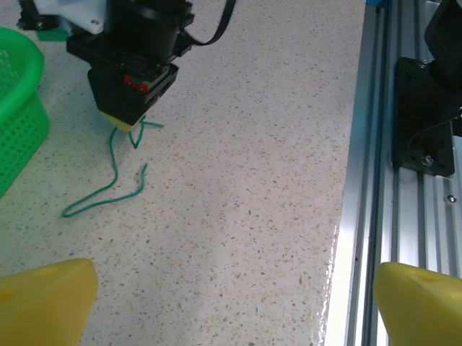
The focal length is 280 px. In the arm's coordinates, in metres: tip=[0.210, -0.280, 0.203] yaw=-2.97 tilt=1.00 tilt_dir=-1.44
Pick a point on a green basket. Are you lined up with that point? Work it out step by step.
Green basket: at (24, 122)
Spot straight below the gripper: (224, 313)
Gap right in the picture ≈ -0.205 m
Gap up in the picture ≈ 0.165 m
Picture right, in the arm's axes = (cos(yaw), sin(yaw)) = (cos(-2.97), sin(-2.97)) = (-0.985, -0.171)
Picture up, in the arm's axes = (-sin(yaw), cos(yaw)) = (0.171, -0.985)
Move = gap right * picture right + gap up * picture up = -0.205 * (-0.985, -0.171) + 0.165 * (0.171, -0.985) = (0.230, -0.127) m
New position = tip + move = (0.210, -0.280) + (0.230, -0.127) = (0.440, -0.407) m
Distance to move = sqrt(0.230^2 + (-0.127)^2) = 0.263 m
Lined up (within 0.02 m)? 0.263 >= 0.02, so no
